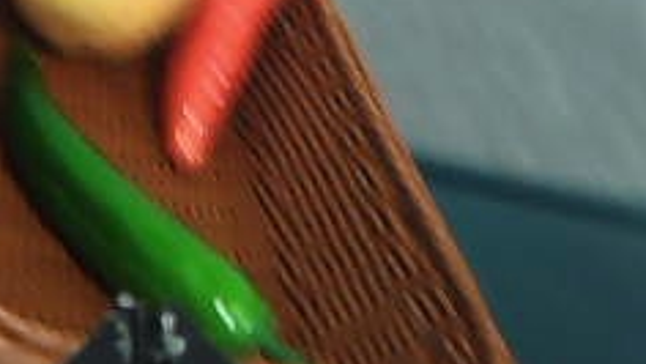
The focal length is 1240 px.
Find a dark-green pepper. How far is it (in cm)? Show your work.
Pixel: (125, 215)
Edge pixels: (93, 273), (164, 205)
Span in the image = sqrt((164 - 93)^2 + (273 - 205)^2) = 98 px
Real span ≈ 3.3 cm
Depth = focal length * real span / span in the image = 1240 * 3.3 / 98 = 41.8 cm
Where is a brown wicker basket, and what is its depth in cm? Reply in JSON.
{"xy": [382, 303], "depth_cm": 43.1}
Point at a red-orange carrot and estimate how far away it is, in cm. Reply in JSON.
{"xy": [229, 18], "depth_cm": 51.4}
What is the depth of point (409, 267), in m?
0.430
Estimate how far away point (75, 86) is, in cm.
50.4
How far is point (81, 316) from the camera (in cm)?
41.0
